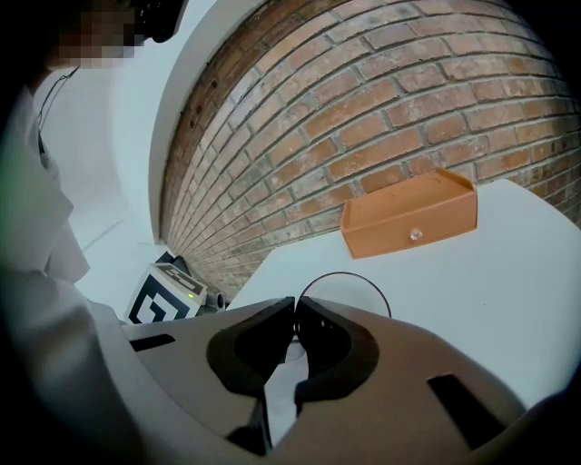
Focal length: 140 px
Input: Say which is nearer to the lens: the cup at (349, 289) or the spot at (328, 135).
[a] the cup at (349, 289)
[b] the spot at (328, 135)
Output: a
Input: Looking at this photo, what's the depth of the spot at (311, 144)?
[a] 0.17 meters
[b] 0.30 meters
Output: b
Input: Could you estimate how far the spot at (369, 276) is from the camera?
[a] 0.10 meters
[b] 0.21 meters
Output: b
